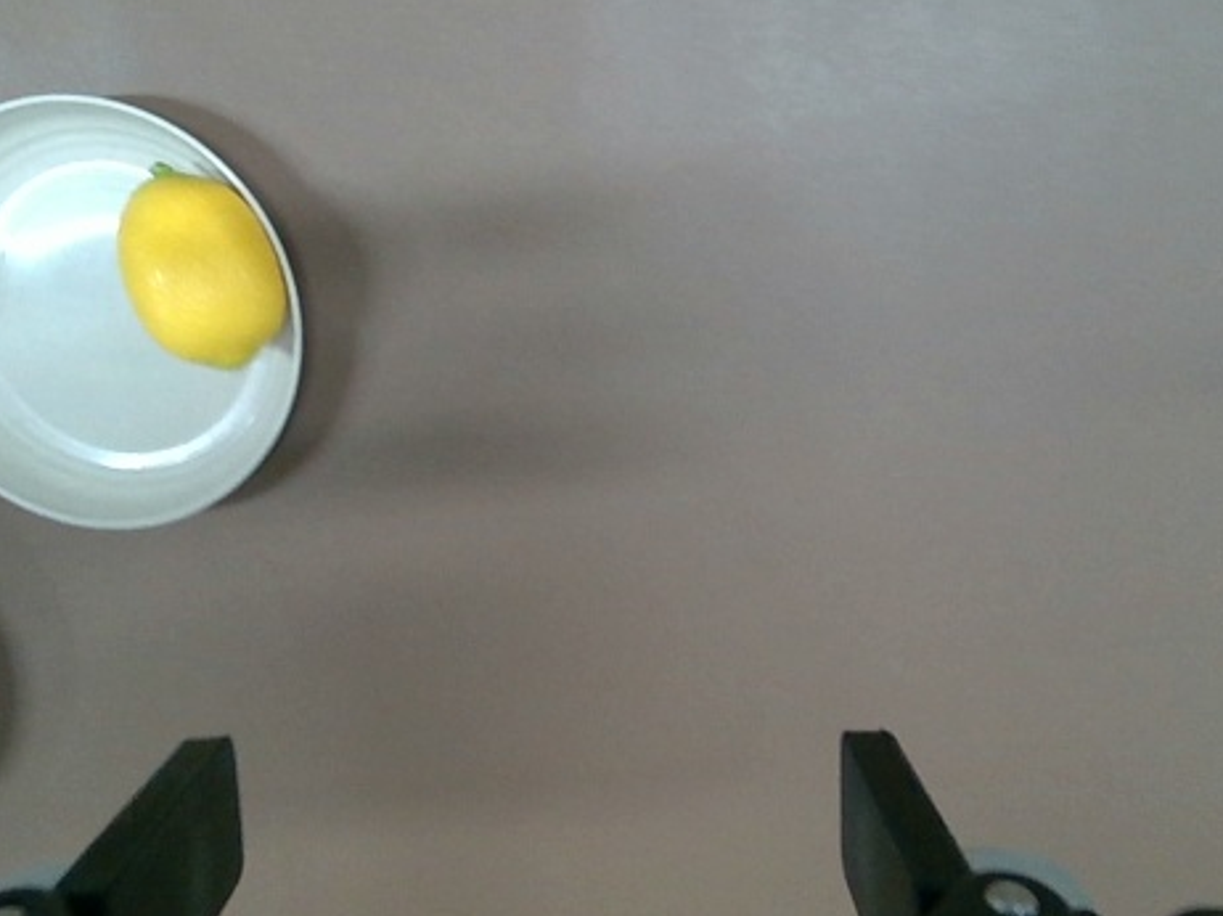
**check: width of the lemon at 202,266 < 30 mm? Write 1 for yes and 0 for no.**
0

